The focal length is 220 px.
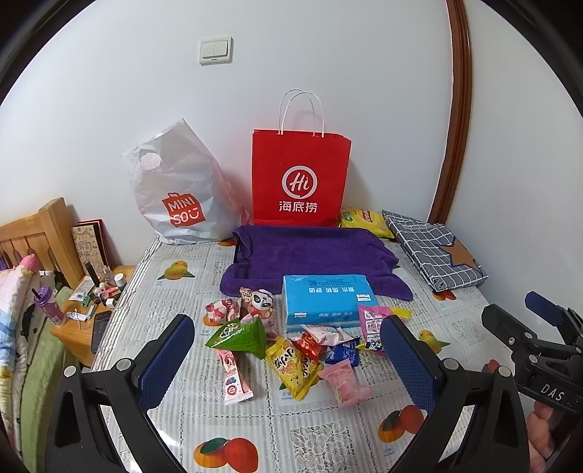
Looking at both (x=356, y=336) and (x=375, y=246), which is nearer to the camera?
(x=356, y=336)

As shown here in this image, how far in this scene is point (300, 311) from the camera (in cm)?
33.0

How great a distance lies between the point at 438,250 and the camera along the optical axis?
577 mm

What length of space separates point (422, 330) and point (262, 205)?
1.519 ft

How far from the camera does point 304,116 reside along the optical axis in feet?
1.755

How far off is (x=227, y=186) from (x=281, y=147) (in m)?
0.165

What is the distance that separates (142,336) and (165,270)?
0.179 metres

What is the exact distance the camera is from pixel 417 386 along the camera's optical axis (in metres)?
0.065

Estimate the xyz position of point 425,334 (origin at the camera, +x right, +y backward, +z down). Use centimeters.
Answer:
(26.8, -35.4, 16.0)

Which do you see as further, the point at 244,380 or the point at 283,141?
the point at 283,141

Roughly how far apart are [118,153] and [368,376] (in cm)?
84.9

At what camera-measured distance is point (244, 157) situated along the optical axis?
0.581m

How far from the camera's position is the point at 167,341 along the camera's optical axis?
7.9cm

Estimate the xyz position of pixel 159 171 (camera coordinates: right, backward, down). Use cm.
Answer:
(-25.6, -37.5, -16.2)

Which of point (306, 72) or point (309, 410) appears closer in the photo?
point (309, 410)

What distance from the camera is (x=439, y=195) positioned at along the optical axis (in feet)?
2.255

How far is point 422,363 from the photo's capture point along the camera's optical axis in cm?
6.7

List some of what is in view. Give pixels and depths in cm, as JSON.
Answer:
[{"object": "red paper bag", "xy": [301, 182], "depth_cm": 51.7}, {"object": "blue tissue pack", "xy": [328, 300], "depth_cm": 34.6}, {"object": "folded checked cloth", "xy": [434, 251], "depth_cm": 56.5}, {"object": "white plastic bag", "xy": [180, 193], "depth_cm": 44.3}, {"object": "yellow crisp packet", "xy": [366, 220], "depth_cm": 63.2}, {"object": "long pink-and-white bar", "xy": [233, 375], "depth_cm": 25.6}]
